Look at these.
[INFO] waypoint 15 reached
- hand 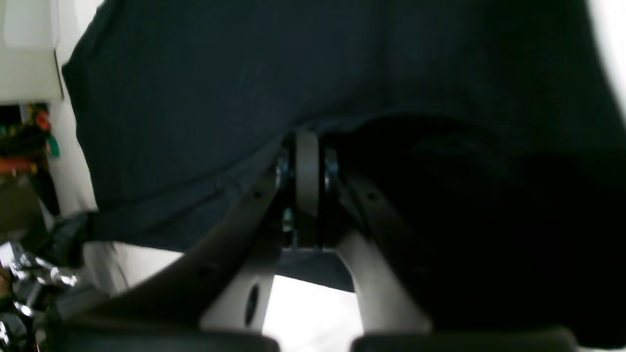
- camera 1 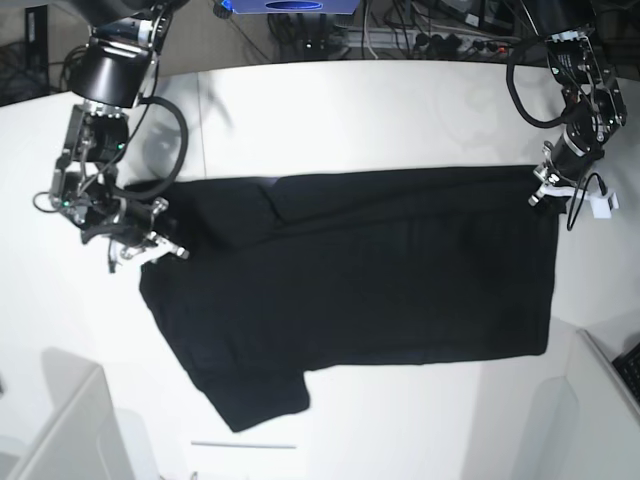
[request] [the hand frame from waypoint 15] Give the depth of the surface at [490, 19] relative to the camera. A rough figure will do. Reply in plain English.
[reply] Approximately 11 centimetres.
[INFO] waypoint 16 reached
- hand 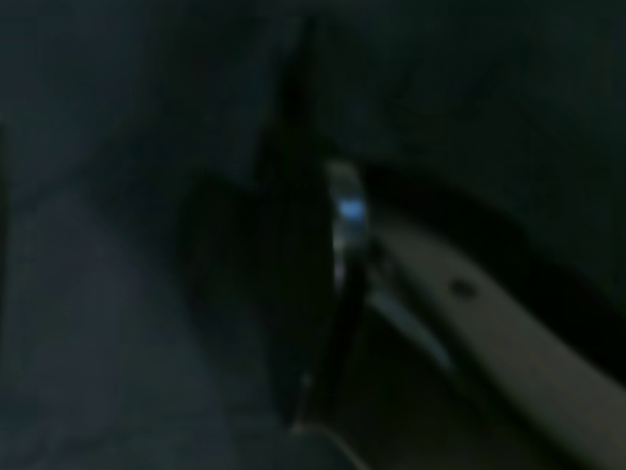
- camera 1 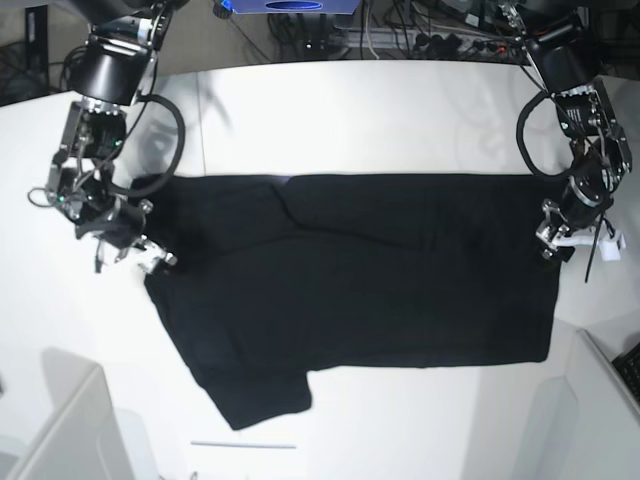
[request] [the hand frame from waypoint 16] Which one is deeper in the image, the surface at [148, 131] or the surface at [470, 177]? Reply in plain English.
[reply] That would be the surface at [148, 131].
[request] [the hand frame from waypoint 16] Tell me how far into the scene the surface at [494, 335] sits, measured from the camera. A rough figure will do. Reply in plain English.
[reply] 8 centimetres, roughly.
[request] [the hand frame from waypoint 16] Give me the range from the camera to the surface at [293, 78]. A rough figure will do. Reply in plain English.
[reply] That's 16 centimetres.
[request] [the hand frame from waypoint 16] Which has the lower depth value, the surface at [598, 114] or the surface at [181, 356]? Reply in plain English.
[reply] the surface at [598, 114]
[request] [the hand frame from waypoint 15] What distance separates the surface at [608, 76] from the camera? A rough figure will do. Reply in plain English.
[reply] It's roughly 9 centimetres from the lens.
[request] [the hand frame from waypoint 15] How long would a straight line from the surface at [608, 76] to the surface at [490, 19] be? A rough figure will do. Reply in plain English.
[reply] About 4 centimetres, straight-line.
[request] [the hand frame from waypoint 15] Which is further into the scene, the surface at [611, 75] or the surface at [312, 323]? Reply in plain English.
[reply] The more distant is the surface at [312, 323].
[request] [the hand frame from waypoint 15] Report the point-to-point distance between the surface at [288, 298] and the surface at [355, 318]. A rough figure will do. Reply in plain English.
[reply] It's about 6 centimetres.
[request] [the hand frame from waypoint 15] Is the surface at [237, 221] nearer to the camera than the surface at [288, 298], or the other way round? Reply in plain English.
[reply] That would be the surface at [237, 221].
